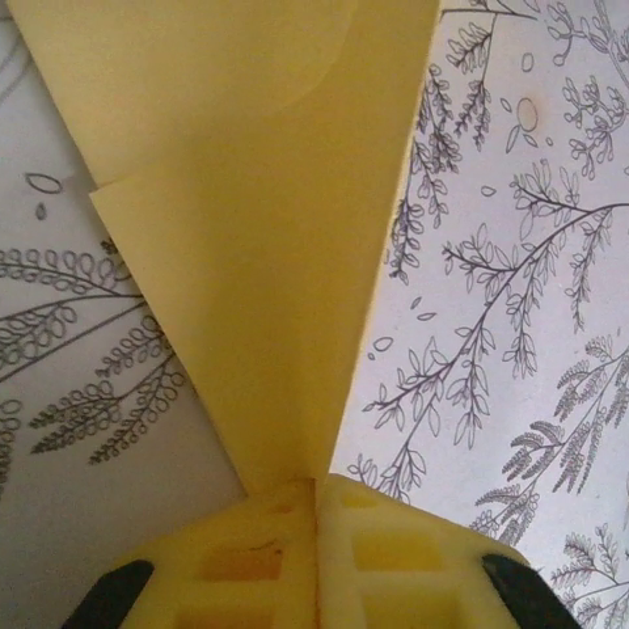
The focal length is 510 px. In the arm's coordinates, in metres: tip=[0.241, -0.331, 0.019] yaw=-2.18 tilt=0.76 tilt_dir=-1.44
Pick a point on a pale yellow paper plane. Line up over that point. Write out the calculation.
Pale yellow paper plane: at (262, 264)
Spot straight below the gripper: (307, 497)
Error right in the image ≈ -0.013 m
Error up in the image ≈ 0.043 m
Image right, in the arm's axes = (cos(yaw), sin(yaw)) = (cos(-2.18), sin(-2.18)) = (-0.572, -0.820)
Image up, in the arm's axes = (-sin(yaw), cos(yaw)) = (0.820, -0.572)
Move = error right × image right + error up × image up = -0.013 × (-0.572, -0.820) + 0.043 × (0.820, -0.572) = (0.043, -0.014) m
New position = tip + move = (0.241, -0.331) + (0.043, -0.014) = (0.284, -0.345) m
Distance to move = √(0.043² + (-0.014)²) = 0.045 m
Lined up to begin with (within 0.02 m)? 0.045 ≥ 0.02, so no
